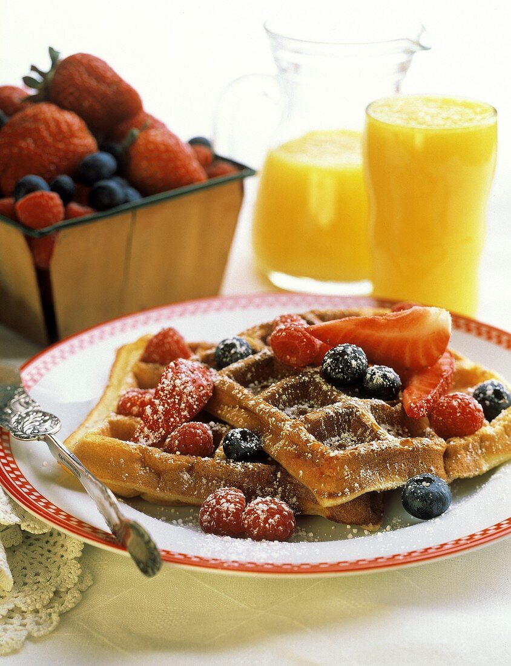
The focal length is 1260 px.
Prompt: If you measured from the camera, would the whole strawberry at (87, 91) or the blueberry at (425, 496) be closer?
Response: The blueberry

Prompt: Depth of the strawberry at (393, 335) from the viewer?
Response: 17.4 inches

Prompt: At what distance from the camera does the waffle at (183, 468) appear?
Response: 16.3 inches

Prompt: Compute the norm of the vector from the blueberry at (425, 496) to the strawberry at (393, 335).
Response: 2.6 inches

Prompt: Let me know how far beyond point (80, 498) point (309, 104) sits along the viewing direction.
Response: 6.4 inches

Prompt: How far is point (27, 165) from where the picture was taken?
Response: 21.1 inches

